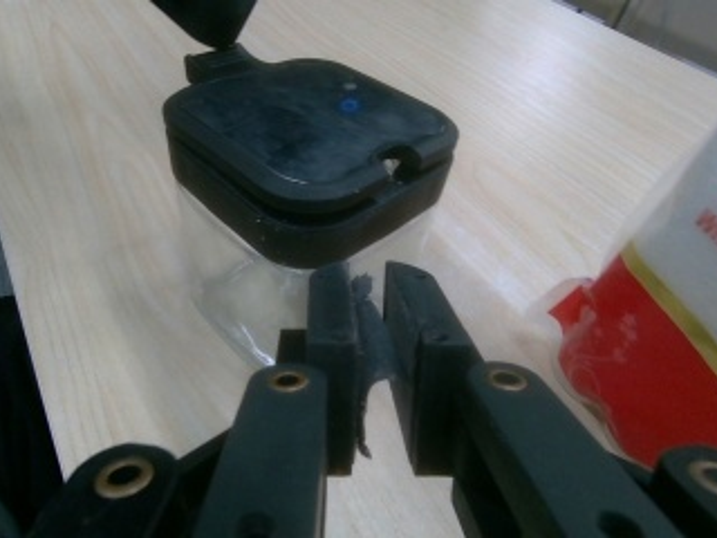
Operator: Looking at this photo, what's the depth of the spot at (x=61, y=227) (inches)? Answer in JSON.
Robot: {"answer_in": 8.6}
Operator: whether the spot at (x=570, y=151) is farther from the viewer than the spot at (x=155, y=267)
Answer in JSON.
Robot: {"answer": true}
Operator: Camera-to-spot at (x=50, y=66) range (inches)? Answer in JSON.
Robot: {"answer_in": 12.1}
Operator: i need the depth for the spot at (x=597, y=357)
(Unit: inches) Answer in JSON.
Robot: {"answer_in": 7.0}
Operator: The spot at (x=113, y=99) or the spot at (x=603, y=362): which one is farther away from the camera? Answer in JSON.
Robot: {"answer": "spot at (x=113, y=99)"}
